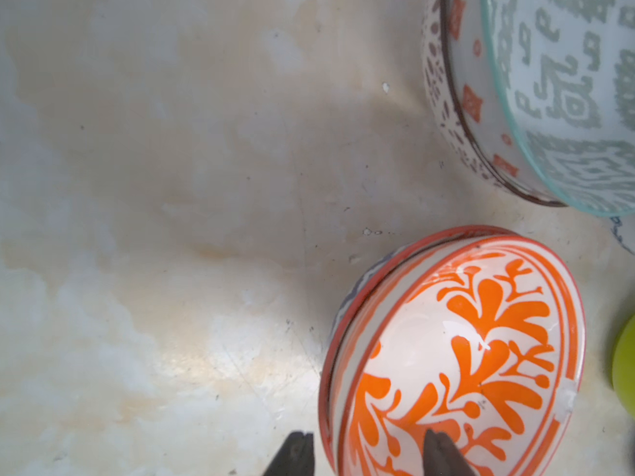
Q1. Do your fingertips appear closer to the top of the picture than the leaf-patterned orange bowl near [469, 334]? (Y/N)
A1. N

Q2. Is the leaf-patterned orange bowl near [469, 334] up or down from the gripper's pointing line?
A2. down

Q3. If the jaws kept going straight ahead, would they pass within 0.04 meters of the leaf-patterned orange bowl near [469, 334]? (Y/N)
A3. N

